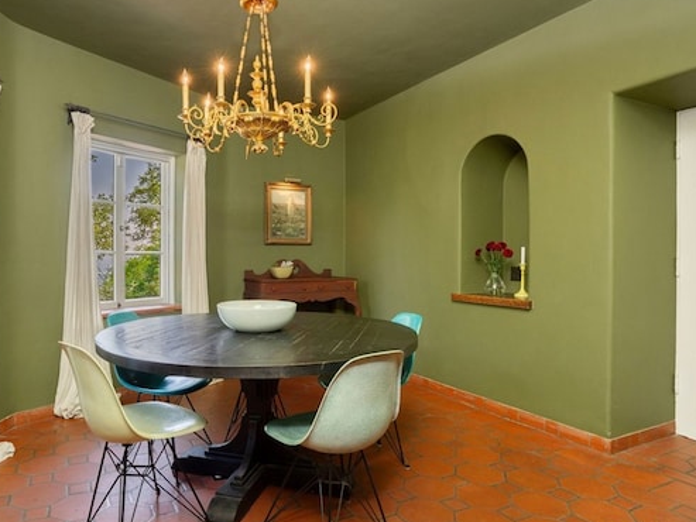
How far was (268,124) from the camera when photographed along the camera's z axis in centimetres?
225

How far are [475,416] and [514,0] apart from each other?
107 inches

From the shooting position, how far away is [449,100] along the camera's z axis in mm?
3926

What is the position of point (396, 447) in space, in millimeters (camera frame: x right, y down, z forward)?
(276, 1098, 2920)

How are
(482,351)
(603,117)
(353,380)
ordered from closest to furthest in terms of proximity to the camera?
(353,380) < (603,117) < (482,351)

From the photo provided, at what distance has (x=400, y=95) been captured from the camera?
4453 mm

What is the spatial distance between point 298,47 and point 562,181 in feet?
6.53

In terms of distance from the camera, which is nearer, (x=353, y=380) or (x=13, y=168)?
(x=353, y=380)

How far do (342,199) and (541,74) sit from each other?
2.54 metres

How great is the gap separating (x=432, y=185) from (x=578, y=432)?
2084mm

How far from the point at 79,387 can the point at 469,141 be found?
310 cm

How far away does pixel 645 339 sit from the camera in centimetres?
312

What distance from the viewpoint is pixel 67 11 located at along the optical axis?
9.26ft

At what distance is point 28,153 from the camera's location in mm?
3089

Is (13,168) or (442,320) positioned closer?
(13,168)

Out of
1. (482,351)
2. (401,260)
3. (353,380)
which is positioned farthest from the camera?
(401,260)

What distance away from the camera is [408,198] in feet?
14.4

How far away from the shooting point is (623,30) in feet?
9.16

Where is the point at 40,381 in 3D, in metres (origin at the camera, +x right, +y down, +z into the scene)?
(-2.09, 0.82, 3.21)

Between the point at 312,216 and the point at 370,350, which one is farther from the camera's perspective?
the point at 312,216

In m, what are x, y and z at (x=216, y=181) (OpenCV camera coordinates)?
(-1.23, -0.74, 4.44)

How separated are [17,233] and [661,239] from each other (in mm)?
4103

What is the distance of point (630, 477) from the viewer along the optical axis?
2633mm
